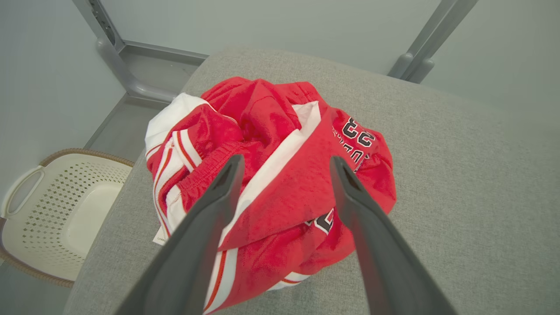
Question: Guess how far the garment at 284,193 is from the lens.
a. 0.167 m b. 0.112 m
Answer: a. 0.167 m

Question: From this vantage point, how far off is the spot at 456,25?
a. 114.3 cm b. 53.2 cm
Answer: b. 53.2 cm

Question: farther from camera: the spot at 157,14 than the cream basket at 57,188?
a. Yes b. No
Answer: a. Yes

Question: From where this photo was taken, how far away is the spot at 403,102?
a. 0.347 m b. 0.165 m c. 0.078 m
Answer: a. 0.347 m

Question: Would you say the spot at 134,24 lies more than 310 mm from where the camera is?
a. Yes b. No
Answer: a. Yes

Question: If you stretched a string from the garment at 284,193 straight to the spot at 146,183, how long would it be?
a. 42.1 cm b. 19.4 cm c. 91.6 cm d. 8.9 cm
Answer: b. 19.4 cm

